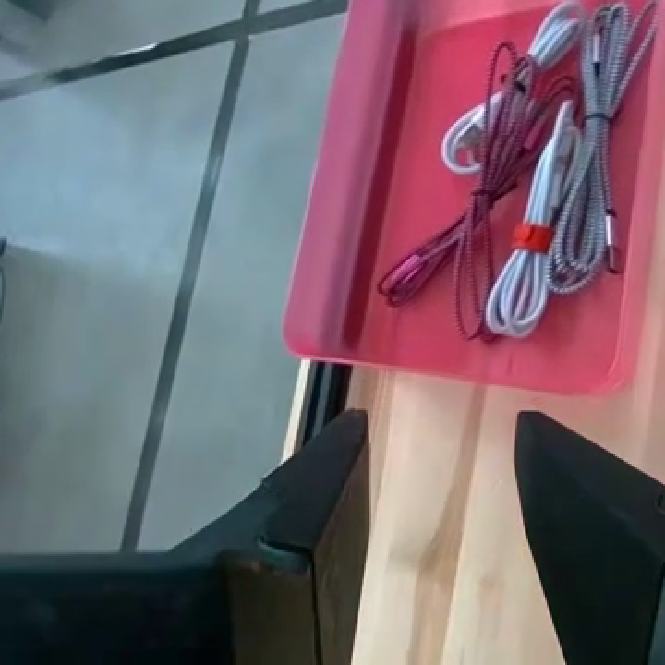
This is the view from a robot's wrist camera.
What translation, sideways and vertical only, points the jaws at the pink tray at (x=388, y=196)? left by 0.8 inches, up by 0.3 inches
In the direction the gripper is pointing, how far off is the pink tray at (x=388, y=196)? 12.1 inches
